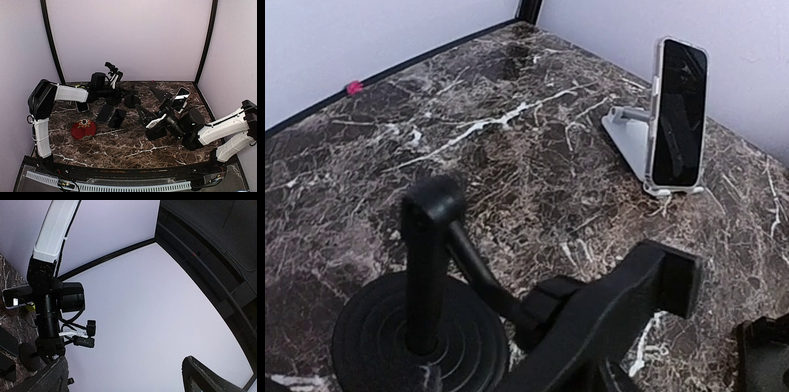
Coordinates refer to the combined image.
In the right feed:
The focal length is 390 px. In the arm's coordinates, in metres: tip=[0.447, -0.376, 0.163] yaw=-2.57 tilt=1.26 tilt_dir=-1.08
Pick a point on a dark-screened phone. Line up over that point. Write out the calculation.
Dark-screened phone: pixel (677, 115)
Going straight down, the gripper lands at: (520, 382)
Offset right in the picture ≈ 0.179 m
Offset up in the picture ≈ 0.274 m
Picture right, in the arm's axes = (cos(yaw), sin(yaw)) = (cos(-2.57), sin(-2.57)) = (-0.841, -0.541)
Picture up, in the arm's axes = (-sin(yaw), cos(yaw)) = (0.541, -0.841)
Move = offset right × picture right + offset up × picture up = 0.179 × (-0.841, -0.541) + 0.274 × (0.541, -0.841) = (-0.002, -0.327) m
New position = tip + move = (0.447, -0.376) + (-0.002, -0.327) = (0.445, -0.703) m
Length of the move = √((-0.002)² + (-0.327)²) = 0.327 m
Lined up before moving (within 0.02 m)? 0.327 ≥ 0.02, so no
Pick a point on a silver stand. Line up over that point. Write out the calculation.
Silver stand: pixel (626, 133)
Going straight down, the gripper lands at: (520, 382)
Offset right in the picture ≈ 0.161 m
Offset up in the picture ≈ 0.327 m
Picture right, in the arm's axes = (cos(yaw), sin(yaw)) = (cos(-2.57), sin(-2.57)) = (-0.841, -0.541)
Picture up, in the arm's axes = (-sin(yaw), cos(yaw)) = (0.541, -0.841)
Move = offset right × picture right + offset up × picture up = 0.161 × (-0.841, -0.541) + 0.327 × (0.541, -0.841) = (0.042, -0.362) m
New position = tip + move = (0.447, -0.376) + (0.042, -0.362) = (0.489, -0.738) m
Length of the move = √(0.042² + (-0.362)²) = 0.364 m
Lined up before moving (within 0.02 m)? 0.364 ≥ 0.02, so no
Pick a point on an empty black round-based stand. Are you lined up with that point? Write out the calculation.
Empty black round-based stand: pixel (419, 348)
Going straight down, the gripper lands at: (520, 382)
Offset right in the picture ≈ -0.032 m
Offset up in the picture ≈ 0.052 m
Picture right, in the arm's axes = (cos(yaw), sin(yaw)) = (cos(-2.57), sin(-2.57)) = (-0.841, -0.541)
Picture up, in the arm's axes = (-sin(yaw), cos(yaw)) = (0.541, -0.841)
Move = offset right × picture right + offset up × picture up = -0.032 × (-0.841, -0.541) + 0.052 × (0.541, -0.841) = (0.055, -0.026) m
New position = tip + move = (0.447, -0.376) + (0.055, -0.026) = (0.502, -0.402) m
Length of the move = √(0.055² + (-0.026)²) = 0.061 m
Lined up (within 0.02 m)? 0.061 ≥ 0.02, so no
